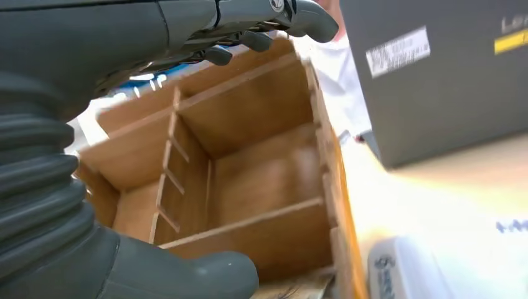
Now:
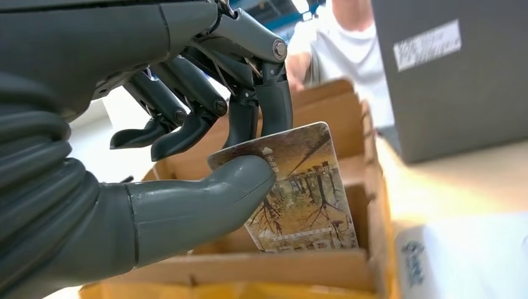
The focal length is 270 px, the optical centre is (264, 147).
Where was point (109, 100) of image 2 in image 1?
[84, 116]
